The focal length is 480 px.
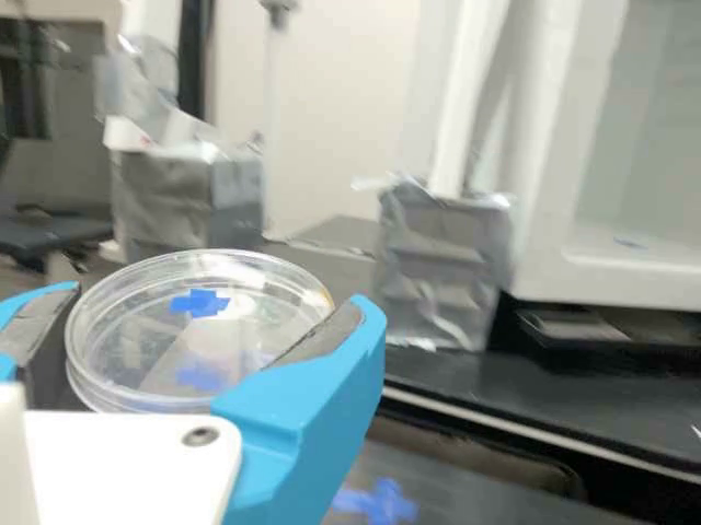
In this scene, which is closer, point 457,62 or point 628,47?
point 457,62

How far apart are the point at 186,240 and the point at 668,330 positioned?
0.404 metres

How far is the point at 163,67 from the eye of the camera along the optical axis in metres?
0.413

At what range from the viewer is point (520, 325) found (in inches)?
14.24

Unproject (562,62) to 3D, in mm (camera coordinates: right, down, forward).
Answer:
(138, -133, 321)

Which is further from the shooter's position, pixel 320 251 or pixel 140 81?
pixel 320 251

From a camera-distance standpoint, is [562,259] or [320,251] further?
[320,251]

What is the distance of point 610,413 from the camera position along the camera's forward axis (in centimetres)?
30.2

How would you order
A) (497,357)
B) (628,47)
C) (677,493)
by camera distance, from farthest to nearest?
(628,47)
(497,357)
(677,493)

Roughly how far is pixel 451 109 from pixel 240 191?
0.693 feet

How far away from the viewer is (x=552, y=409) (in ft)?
0.982

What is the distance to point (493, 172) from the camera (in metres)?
0.409

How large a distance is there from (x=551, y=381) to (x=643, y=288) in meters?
0.128

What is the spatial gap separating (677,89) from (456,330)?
470mm

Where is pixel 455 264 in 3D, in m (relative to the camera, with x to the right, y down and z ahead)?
(0.073, 0.001, 0.347)

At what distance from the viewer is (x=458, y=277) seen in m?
0.350

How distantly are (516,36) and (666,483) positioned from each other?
12.44 inches

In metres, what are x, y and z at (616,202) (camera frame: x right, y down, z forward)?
(0.360, -0.082, 0.666)

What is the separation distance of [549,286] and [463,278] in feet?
0.242

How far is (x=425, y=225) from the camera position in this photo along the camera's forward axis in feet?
1.118

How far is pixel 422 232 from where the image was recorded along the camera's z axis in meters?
0.342

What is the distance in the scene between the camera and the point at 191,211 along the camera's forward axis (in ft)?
1.333

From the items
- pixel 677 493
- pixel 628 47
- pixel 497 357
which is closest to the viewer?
pixel 677 493
